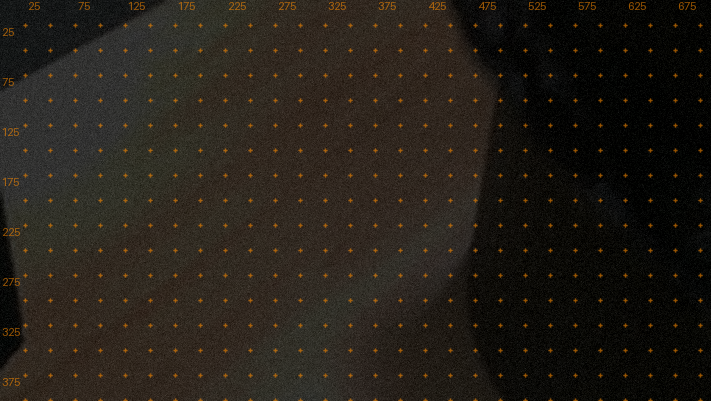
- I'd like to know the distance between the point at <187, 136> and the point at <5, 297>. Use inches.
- 14 inches
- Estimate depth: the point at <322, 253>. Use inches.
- 15 inches
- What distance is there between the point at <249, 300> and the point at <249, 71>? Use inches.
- 6 inches
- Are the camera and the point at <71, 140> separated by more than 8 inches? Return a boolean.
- true
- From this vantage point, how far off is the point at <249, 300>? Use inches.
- 14 inches
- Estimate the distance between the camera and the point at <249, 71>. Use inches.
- 18 inches
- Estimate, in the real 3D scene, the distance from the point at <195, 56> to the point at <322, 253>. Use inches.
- 6 inches
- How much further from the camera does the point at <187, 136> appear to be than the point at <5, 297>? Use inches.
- 13 inches
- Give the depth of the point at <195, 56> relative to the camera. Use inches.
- 18 inches
